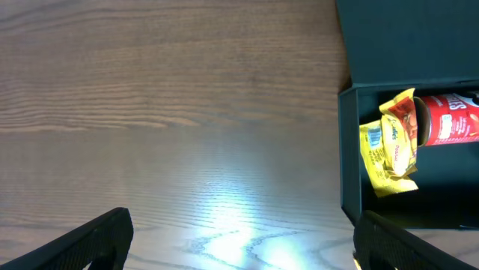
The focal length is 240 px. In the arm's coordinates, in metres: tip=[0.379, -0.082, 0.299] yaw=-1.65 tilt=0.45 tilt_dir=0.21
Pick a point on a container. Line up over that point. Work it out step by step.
Container: at (348, 165)
Going straight down, the gripper lands at: (265, 150)
Offset right in the picture ≈ 0.121 m
Offset up in the picture ≈ -0.016 m
Picture right, in the arm's axes = (cos(yaw), sin(yaw)) = (cos(-1.65), sin(-1.65)) = (-0.079, -0.997)
Picture up, in the arm's axes = (-sin(yaw), cos(yaw)) = (0.997, -0.079)
Move = offset right × picture right + offset up × picture up = 0.121 × (-0.079, -0.997) + (-0.016) × (0.997, -0.079) = (-0.026, -0.119) m
Goal = tip + move = (0.379, -0.082) + (-0.026, -0.119) = (0.353, -0.201) m
Distance to move = √((-0.026)² + (-0.119)²) = 0.122 m
Lined up before the move (within 0.02 m)? 0.122 ≥ 0.02, so no
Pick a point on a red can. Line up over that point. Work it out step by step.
Red can: at (449, 119)
Going straight down, the gripper lands at: (265, 150)
Offset right in the picture ≈ 0.226 m
Offset up in the picture ≈ 0.050 m
Picture right, in the arm's axes = (cos(yaw), sin(yaw)) = (cos(-1.65), sin(-1.65)) = (-0.079, -0.997)
Picture up, in the arm's axes = (-sin(yaw), cos(yaw)) = (0.997, -0.079)
Move = offset right × picture right + offset up × picture up = 0.226 × (-0.079, -0.997) + 0.050 × (0.997, -0.079) = (0.032, -0.229) m
Goal = tip + move = (0.379, -0.082) + (0.032, -0.229) = (0.411, -0.311) m
Distance to move = √(0.032² + (-0.229)²) = 0.231 m
Lined up before the move (within 0.02 m)? 0.231 ≥ 0.02, so no
